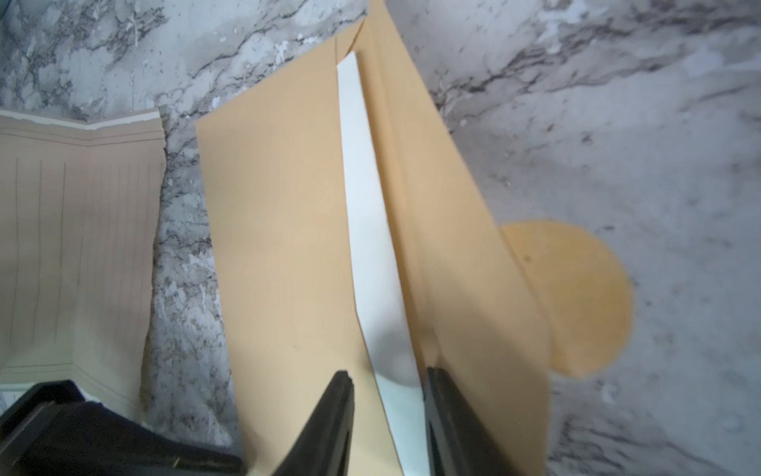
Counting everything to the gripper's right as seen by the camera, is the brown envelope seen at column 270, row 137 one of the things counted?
No.
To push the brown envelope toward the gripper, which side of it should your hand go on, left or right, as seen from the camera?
Left.
